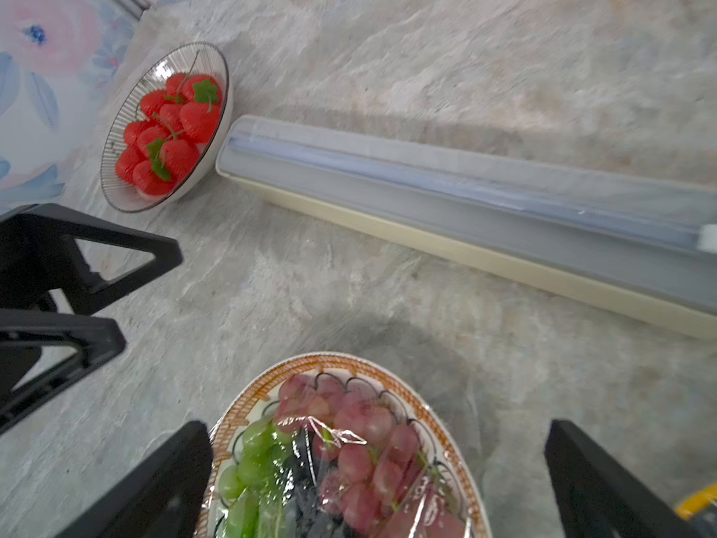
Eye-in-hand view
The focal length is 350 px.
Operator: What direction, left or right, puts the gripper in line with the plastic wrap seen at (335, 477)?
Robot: left
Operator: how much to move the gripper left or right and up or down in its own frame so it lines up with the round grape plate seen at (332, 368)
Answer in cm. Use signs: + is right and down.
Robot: (-3.7, 8.6)
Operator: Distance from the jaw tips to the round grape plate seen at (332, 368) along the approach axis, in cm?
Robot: 10.8
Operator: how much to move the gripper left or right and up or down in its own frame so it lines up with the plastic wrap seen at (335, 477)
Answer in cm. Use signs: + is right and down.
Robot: (-2.9, 11.2)
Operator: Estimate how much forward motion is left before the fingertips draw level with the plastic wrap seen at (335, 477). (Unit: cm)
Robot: 5.8
